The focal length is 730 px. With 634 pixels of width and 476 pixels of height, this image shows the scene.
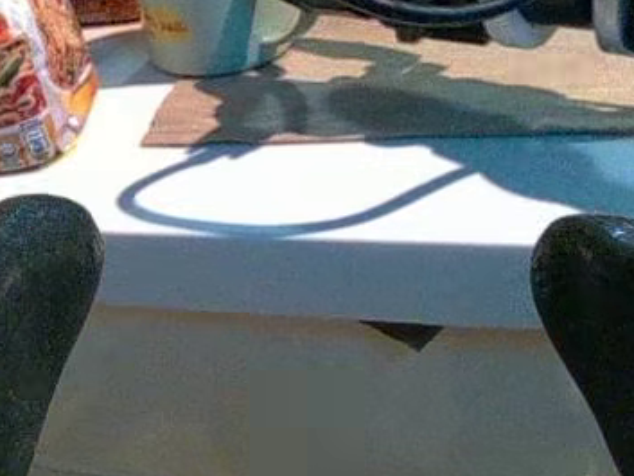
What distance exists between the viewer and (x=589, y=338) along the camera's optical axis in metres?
0.093

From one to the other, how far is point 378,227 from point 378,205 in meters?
0.013

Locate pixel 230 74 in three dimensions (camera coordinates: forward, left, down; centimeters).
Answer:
(34.6, 4.2, -7.9)

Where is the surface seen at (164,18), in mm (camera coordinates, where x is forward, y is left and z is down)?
(331, 71, -102)

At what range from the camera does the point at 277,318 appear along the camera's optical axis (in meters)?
0.266

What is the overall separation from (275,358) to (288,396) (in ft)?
0.074

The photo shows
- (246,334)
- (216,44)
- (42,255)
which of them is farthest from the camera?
(216,44)

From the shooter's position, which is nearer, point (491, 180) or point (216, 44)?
point (491, 180)

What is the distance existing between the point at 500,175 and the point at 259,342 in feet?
0.348

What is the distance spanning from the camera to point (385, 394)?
0.936ft

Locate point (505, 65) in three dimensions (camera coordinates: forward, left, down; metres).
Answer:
(0.337, -0.086, -0.079)

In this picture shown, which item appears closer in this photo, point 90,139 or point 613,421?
point 613,421

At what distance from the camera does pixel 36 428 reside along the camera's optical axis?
86 millimetres

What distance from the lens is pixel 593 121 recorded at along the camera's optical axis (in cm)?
28.9

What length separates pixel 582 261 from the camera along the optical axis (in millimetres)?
94

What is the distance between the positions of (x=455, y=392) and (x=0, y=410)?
0.739ft

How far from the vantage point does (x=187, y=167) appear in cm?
28.2

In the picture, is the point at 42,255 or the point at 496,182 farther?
the point at 496,182

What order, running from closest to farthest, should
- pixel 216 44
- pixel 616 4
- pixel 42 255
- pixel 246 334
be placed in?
pixel 42 255 < pixel 616 4 < pixel 246 334 < pixel 216 44

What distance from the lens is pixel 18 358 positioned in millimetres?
75

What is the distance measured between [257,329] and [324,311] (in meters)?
0.030

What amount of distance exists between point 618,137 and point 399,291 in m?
0.108

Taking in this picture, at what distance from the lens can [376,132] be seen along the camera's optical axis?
0.961 feet
